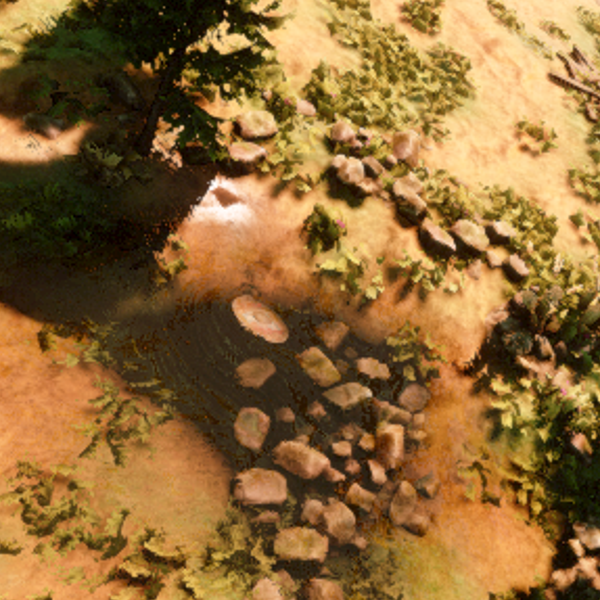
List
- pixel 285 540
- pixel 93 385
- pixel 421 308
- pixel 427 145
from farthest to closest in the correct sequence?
pixel 427 145, pixel 421 308, pixel 93 385, pixel 285 540

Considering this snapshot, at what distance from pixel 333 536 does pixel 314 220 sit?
13.3 ft

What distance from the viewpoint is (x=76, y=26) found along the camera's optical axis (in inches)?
358

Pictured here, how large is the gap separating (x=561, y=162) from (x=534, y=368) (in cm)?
449

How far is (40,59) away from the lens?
8.65 m

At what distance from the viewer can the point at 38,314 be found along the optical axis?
7346mm

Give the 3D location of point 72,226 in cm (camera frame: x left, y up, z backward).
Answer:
(233, 75, -771)

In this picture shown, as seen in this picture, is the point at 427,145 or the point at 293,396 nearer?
the point at 293,396

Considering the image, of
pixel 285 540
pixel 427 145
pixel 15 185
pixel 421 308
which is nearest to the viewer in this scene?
pixel 285 540

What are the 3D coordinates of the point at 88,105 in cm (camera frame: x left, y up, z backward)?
(232, 220, -838)

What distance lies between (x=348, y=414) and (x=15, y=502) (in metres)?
3.51

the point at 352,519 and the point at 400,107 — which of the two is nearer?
the point at 352,519

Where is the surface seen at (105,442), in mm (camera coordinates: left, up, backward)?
(1796, -1386, -6802)

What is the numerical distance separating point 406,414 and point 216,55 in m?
4.55

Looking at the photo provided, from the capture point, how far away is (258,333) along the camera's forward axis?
26.0 feet

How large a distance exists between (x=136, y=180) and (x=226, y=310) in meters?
1.80

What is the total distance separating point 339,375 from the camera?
823cm

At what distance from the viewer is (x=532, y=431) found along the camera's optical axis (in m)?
8.35

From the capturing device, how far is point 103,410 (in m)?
6.97

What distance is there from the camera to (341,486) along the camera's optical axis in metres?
7.49

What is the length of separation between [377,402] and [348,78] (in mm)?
5174

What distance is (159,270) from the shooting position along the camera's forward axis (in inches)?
323
